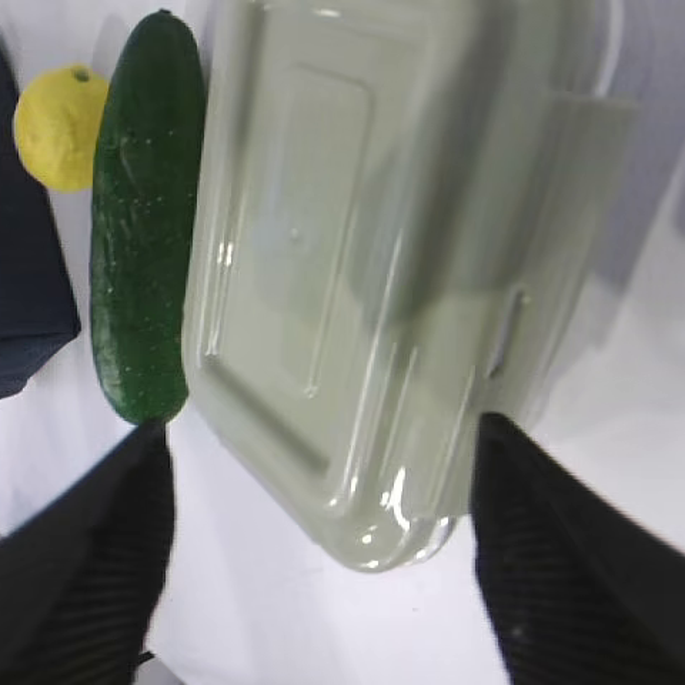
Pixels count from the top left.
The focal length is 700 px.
For the slowest grab of the cucumber, should the gripper parked at the right or left edge of the picture be used?
=> right
Which side of the frame, left or right, is free of the lemon?
=> right
